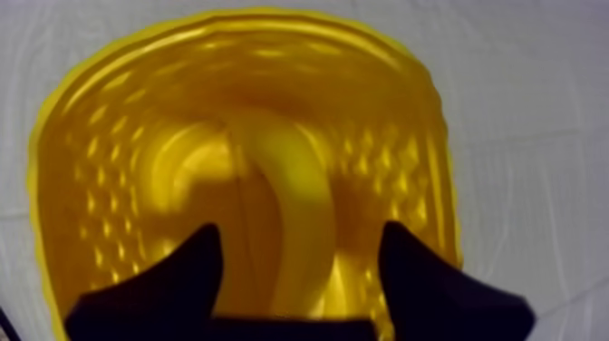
foreground pick, the banana at <291, 172> vs the surface at <79, 196> = the surface at <79, 196>
foreground pick, the surface at <86, 238> vs the surface at <280, 267> = the surface at <86, 238>
foreground pick, the surface at <179, 199> vs the surface at <524, 18> = the surface at <179, 199>
foreground pick, the surface at <559, 186> vs the surface at <16, 146> = the surface at <16, 146>
